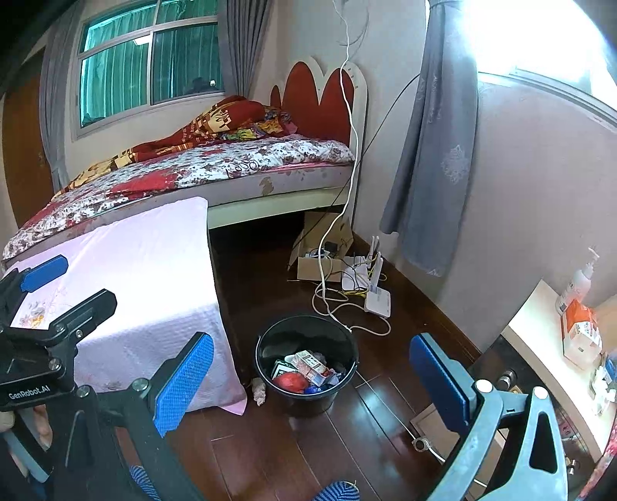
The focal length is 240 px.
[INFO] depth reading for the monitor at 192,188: No monitor in this image.
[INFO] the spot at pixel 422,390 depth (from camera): 0.654 m.
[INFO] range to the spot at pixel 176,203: 0.717 m.
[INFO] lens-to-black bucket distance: 0.429 m.
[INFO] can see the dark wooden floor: YES.
